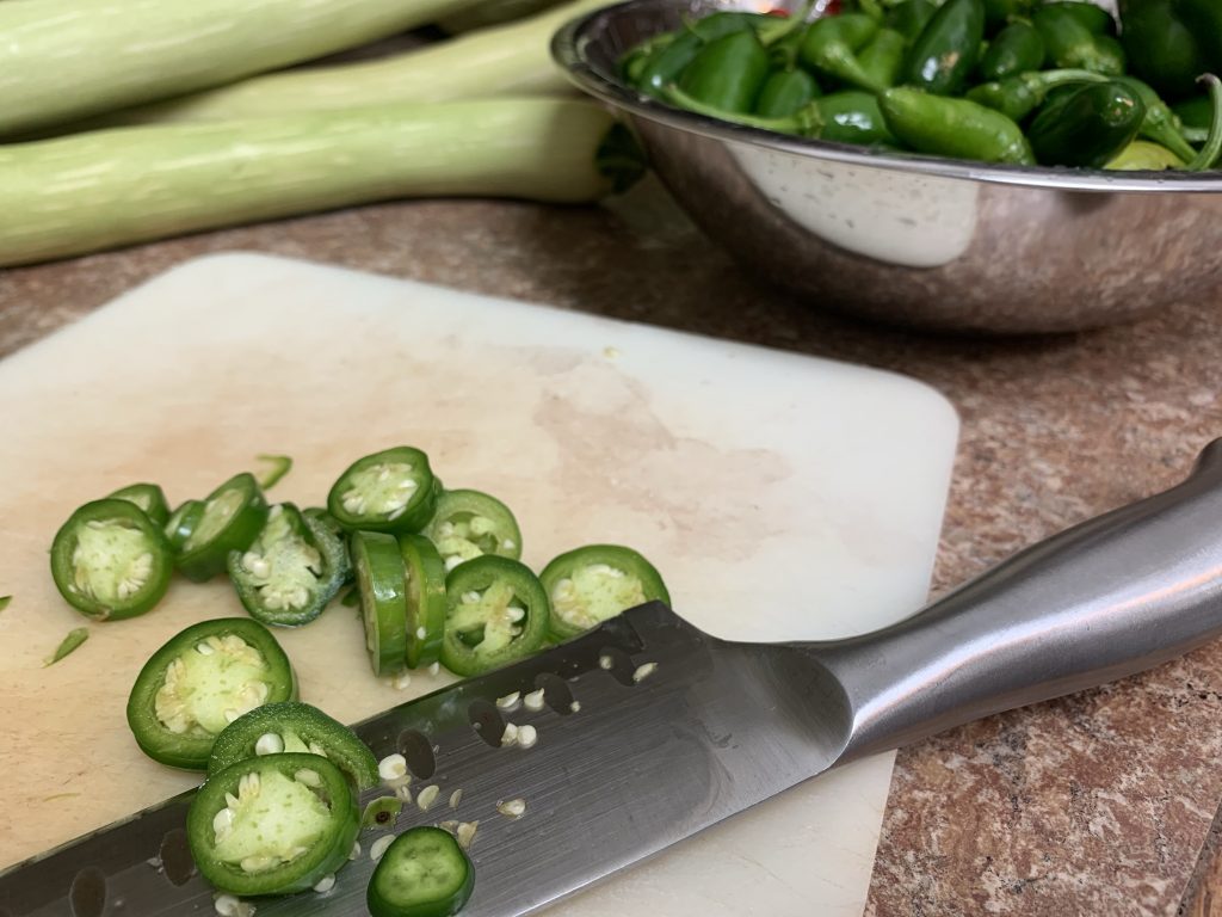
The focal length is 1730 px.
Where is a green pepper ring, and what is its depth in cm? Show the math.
Location: (295, 867)
Edges: (187, 843), (359, 813)
Span in the image = √((359 - 187)² + (843 - 813)²) = 175 px
Real span ≈ 3.1 cm
Depth = focal length × real span / span in the image = 1730 × 3.1 / 175 = 30.6 cm
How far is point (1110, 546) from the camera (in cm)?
34.8
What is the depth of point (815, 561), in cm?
40.5
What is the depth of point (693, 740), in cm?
33.2
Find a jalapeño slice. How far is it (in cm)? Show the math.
Location: (272, 824)
Edges: (189, 845), (356, 802)
Span in the image = √((356 - 189)² + (845 - 802)²) = 172 px
Real span ≈ 3.1 cm
Depth = focal length × real span / span in the image = 1730 × 3.1 / 172 = 31.2 cm
